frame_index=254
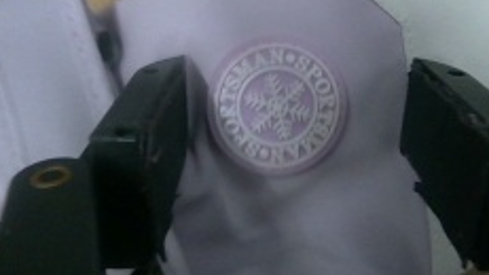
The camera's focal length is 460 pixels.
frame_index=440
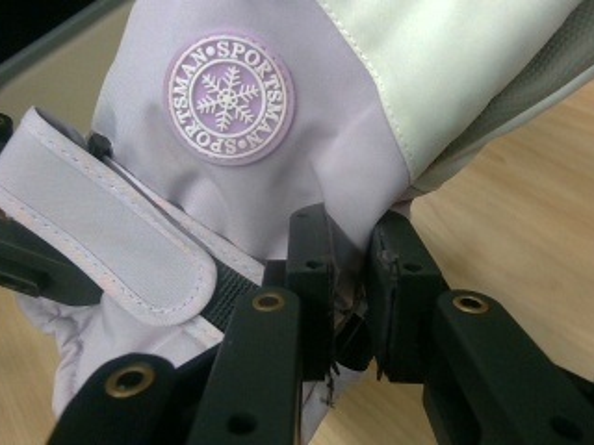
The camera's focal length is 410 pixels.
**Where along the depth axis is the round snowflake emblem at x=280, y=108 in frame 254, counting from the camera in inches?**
The range from the camera to the round snowflake emblem at x=280, y=108 in frame 254 is 3.6 inches.

